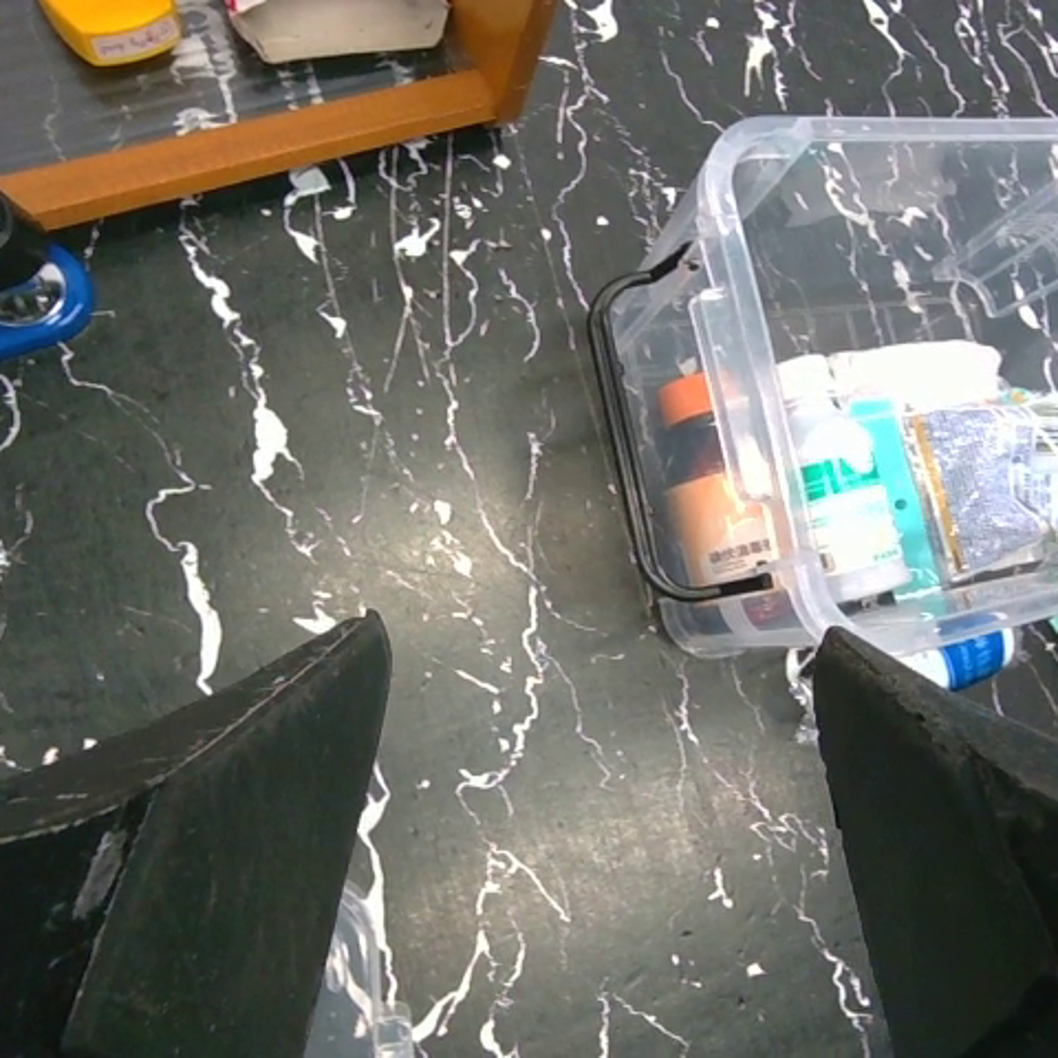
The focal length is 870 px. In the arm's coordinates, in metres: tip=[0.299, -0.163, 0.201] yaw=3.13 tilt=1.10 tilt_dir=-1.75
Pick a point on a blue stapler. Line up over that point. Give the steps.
Blue stapler: pixel (1, 292)
Spot straight below the gripper: (441, 680)
Error right in the image ≈ -0.148 m
Error up in the image ≈ 0.115 m
Image right, in the arm's axes = (cos(yaw), sin(yaw)) = (cos(3.13), sin(3.13)) = (-1.000, 0.012)
Image up, in the arm's axes = (-sin(yaw), cos(yaw)) = (-0.012, -1.000)
Move = error right × image right + error up × image up = -0.148 × (-1.000, 0.012) + 0.115 × (-0.012, -1.000) = (0.147, -0.117) m
New position = tip + move = (0.299, -0.163) + (0.147, -0.117) = (0.446, -0.280) m
Distance to move = √(0.147² + (-0.117)²) = 0.188 m
Lined up already (within 0.02 m)? 0.188 ≥ 0.02, so no
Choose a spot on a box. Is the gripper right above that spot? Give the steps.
Box: pixel (1034, 241)
Spot straight below the gripper: (441, 680)
Error right in the image ≈ 0.250 m
Error up in the image ≈ 0.199 m
Image right, in the arm's axes = (cos(yaw), sin(yaw)) = (cos(3.13), sin(3.13)) = (-1.000, 0.012)
Image up, in the arm's axes = (-sin(yaw), cos(yaw)) = (-0.012, -1.000)
Move = error right × image right + error up × image up = 0.250 × (-1.000, 0.012) + 0.199 × (-0.012, -1.000) = (-0.252, -0.196) m
New position = tip + move = (0.299, -0.163) + (-0.252, -0.196) = (0.047, -0.359) m
Distance to move = √((-0.252)² + (-0.196)²) = 0.319 m
Lined up (within 0.02 m)? 0.319 ≥ 0.02, so no
